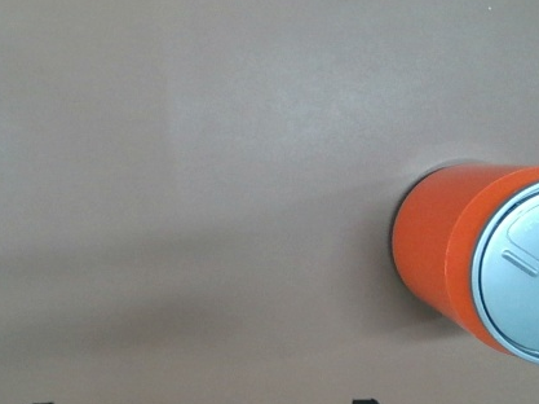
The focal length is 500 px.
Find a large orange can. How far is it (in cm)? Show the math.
Location: (529, 255)
Edges: (518, 356), (522, 167)
Size in pixels = sqrt((522 - 518)^2 + (356 - 167)^2) = 189 px
Physical size ≈ 16.5 cm
Depth = focal length * physical size / size in pixels = 500 * 16.5 / 189 = 43.7 cm
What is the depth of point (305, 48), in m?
0.588
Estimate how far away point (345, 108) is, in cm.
59.7
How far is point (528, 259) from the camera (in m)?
0.419
